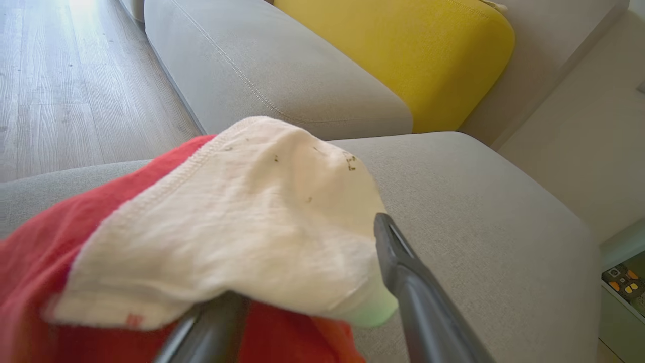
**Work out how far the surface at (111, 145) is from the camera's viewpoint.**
I'd say 0.72 m.

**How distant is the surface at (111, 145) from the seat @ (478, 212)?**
Around 0.95 m.

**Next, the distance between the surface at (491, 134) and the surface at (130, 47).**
Close to 1.61 m.

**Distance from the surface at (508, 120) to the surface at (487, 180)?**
That's roughly 0.49 m.

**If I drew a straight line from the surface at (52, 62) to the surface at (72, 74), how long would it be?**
Best guess: 0.12 m.

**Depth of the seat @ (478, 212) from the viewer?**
Roughly 0.43 m from the viewpoint.

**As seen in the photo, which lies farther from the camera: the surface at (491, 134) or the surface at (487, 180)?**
The surface at (491, 134) lies farther out.

